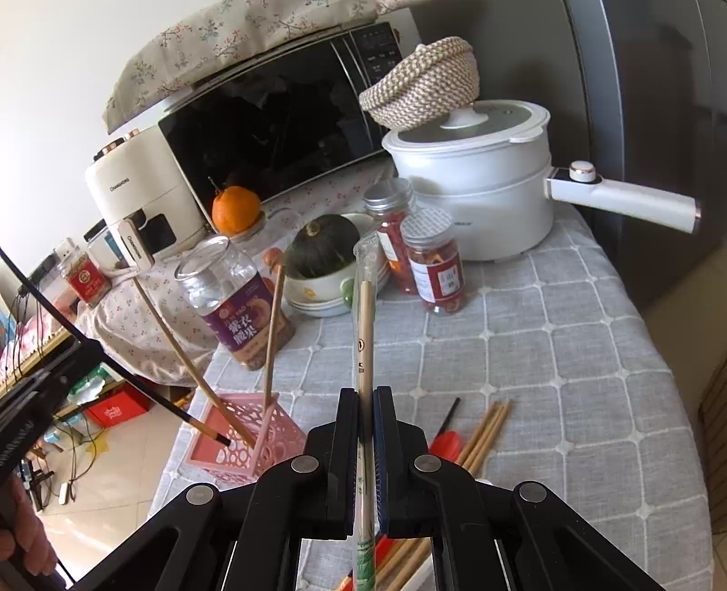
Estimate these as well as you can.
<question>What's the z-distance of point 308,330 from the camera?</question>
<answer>about 46.9 cm</answer>
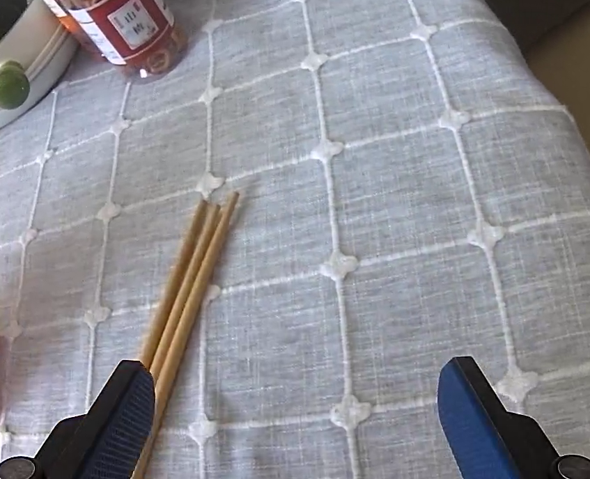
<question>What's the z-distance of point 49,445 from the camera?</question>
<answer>about 8.3 cm</answer>
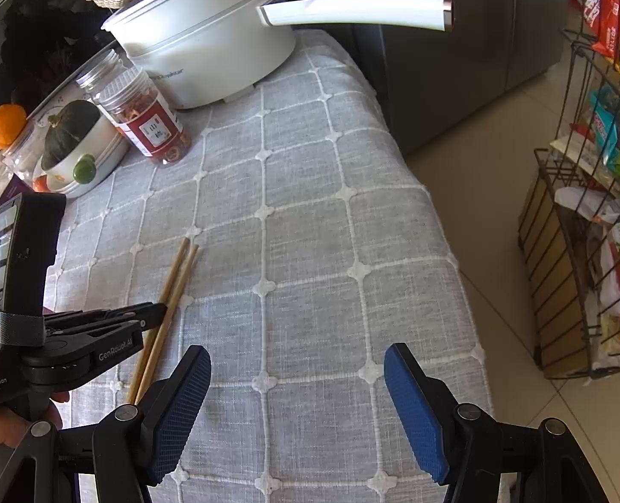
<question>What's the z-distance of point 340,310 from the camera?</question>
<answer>about 21.0 cm</answer>
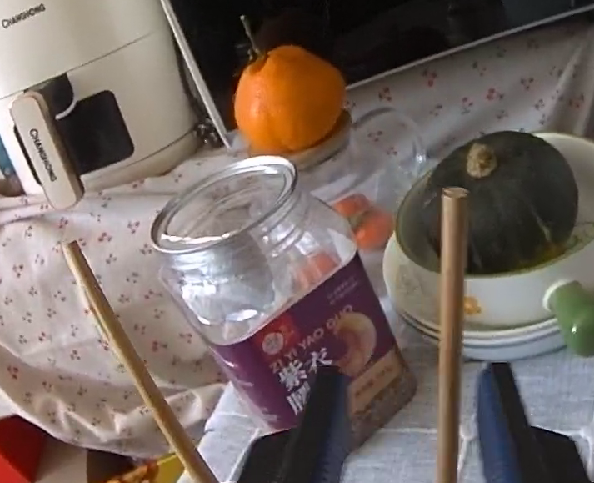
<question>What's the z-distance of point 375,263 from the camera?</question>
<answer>about 45.4 cm</answer>
